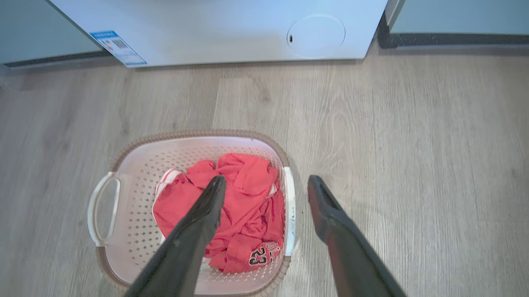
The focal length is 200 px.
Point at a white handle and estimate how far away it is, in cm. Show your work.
Position in the image: (98, 239)
Endpoints: (97, 246), (107, 173)
Apparent size = sqrt((107 - 97)^2 + (246 - 173)^2) = 74 px
Actual size: about 10.5 cm
Distance from the camera = focal length * actual size / apparent size = 200 * 10.5 / 74 = 28.4 cm
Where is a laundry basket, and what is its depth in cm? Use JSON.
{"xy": [160, 153], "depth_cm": 34.7}
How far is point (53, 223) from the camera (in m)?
0.489
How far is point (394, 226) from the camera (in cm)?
37.1
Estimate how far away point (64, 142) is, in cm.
55.3
